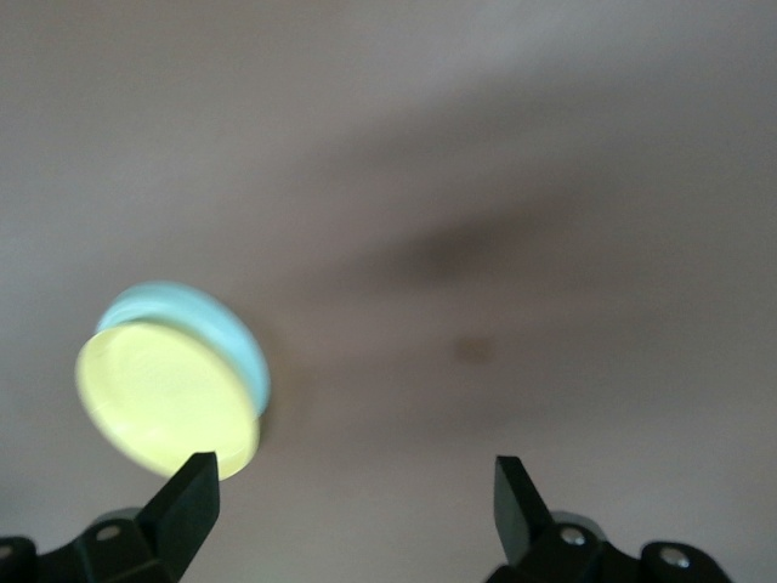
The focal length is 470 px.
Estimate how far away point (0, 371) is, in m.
0.54
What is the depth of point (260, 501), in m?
0.53
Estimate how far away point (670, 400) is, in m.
0.36
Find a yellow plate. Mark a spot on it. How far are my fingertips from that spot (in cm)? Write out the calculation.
Where the fingertips would meet: at (360, 464), depth ≈ 16.4 cm
Yellow plate: at (165, 400), depth ≈ 45.6 cm
Ahead = object depth − fingertip depth = 45.6 − 16.4 = 29.2 cm
Right of the fingertips ≈ -21.0 cm
Down from the fingertips ≈ 4.5 cm
Straight-line distance = √(ahead² + right² + down²) = √(29.2² + (-21.0)² + 4.5²) = 36.2 cm
